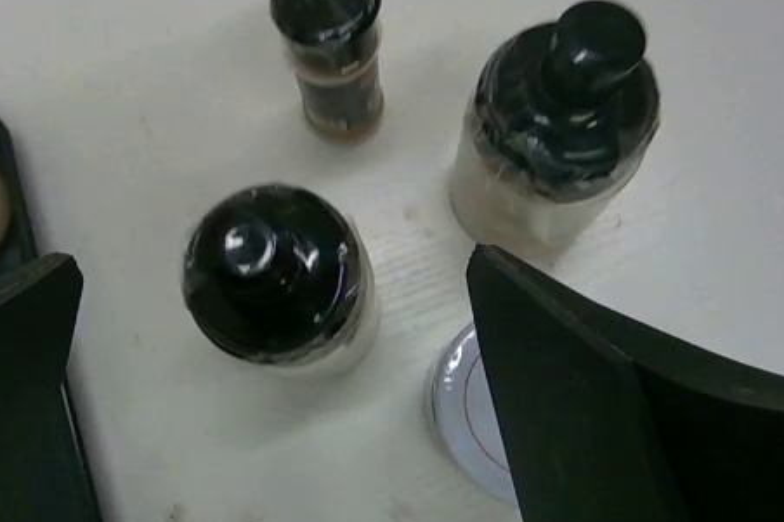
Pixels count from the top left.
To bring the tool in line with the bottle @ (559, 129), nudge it right.
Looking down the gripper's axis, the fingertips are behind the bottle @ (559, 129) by 7cm.
